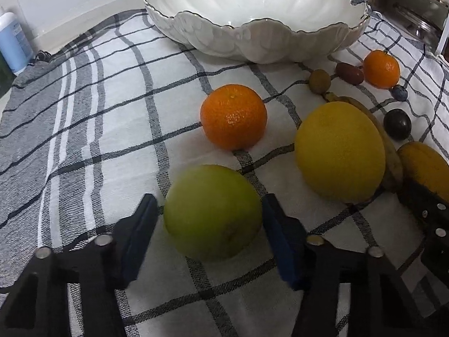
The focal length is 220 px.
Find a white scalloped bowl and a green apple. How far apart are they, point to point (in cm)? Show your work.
White scalloped bowl: at (253, 22), depth ≈ 13.6 cm
Green apple: at (212, 209), depth ≈ 8.9 cm
Gap across the image ≈ 11.7 cm
Depth gap = 13.6 - 8.9 = 4.7 cm
Distance = sqrt(gap across the image^2 + depth gap^2) = sqrt(11.7^2 + 4.7^2) = 12.6 cm
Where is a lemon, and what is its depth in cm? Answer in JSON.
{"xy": [338, 146], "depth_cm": 9.7}
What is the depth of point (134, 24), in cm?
32.8
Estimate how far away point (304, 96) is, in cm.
18.1
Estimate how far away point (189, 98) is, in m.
0.193
